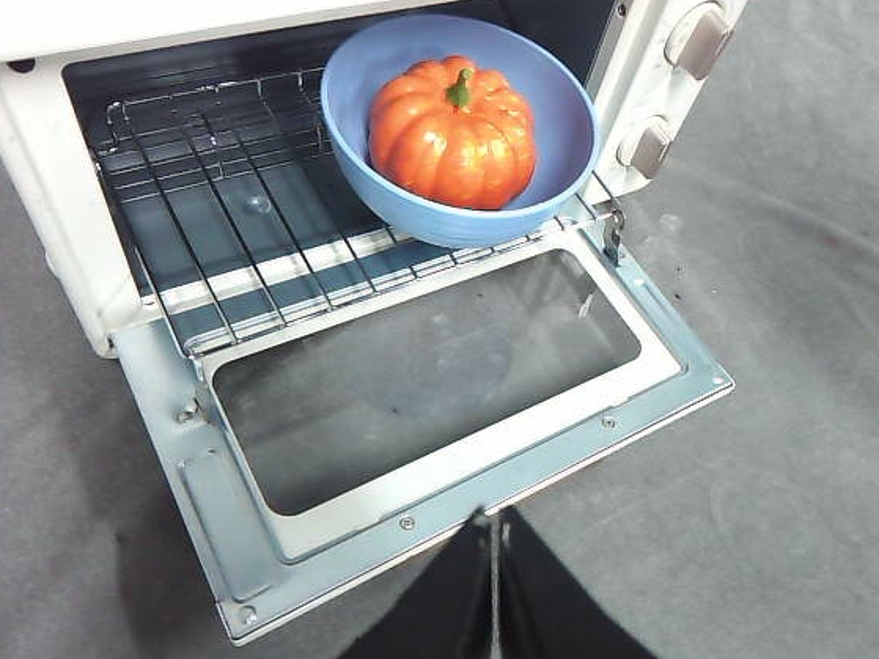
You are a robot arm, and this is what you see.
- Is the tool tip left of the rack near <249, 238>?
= Nope.
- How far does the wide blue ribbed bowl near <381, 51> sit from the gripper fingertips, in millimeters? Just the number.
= 309
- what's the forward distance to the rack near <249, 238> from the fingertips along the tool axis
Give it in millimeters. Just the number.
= 310
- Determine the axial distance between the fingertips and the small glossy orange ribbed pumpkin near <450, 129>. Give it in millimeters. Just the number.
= 247
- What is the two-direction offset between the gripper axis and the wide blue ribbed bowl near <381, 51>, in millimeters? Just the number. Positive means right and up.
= (-59, 90)
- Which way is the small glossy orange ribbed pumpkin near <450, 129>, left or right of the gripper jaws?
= left
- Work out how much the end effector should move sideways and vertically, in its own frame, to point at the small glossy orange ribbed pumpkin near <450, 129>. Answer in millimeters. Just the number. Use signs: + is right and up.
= (-23, 54)
